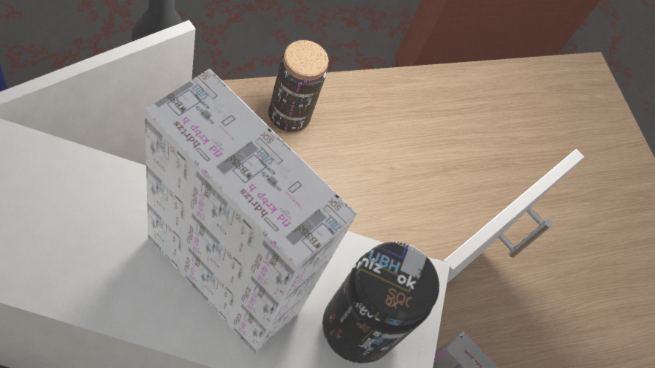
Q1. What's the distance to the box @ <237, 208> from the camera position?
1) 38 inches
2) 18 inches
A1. 2)

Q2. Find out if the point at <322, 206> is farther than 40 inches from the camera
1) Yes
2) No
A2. 2)

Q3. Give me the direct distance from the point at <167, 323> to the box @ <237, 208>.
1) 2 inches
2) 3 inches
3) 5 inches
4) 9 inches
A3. 4)

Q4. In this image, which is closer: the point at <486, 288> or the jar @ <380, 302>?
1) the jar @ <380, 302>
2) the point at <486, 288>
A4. 1)

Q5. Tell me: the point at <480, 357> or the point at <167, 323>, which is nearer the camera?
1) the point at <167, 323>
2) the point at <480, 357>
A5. 1)

